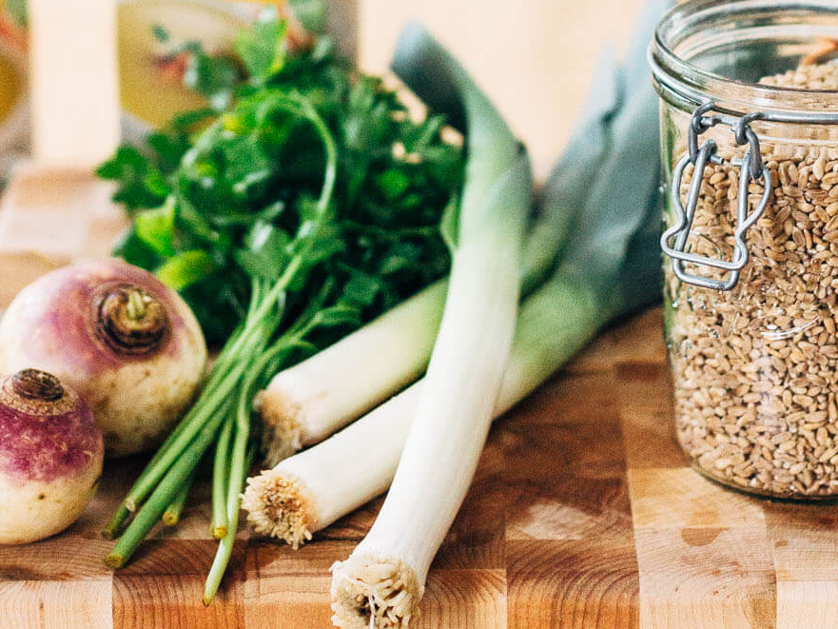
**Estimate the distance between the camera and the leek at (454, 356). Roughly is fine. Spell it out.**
one hundred centimetres

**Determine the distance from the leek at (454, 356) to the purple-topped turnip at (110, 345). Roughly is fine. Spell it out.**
twelve centimetres

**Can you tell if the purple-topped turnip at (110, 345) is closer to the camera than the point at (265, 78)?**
yes

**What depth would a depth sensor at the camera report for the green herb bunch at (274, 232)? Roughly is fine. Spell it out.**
one hundred six centimetres

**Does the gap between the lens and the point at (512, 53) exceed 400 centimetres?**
no

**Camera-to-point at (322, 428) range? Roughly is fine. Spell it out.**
ninety-nine centimetres

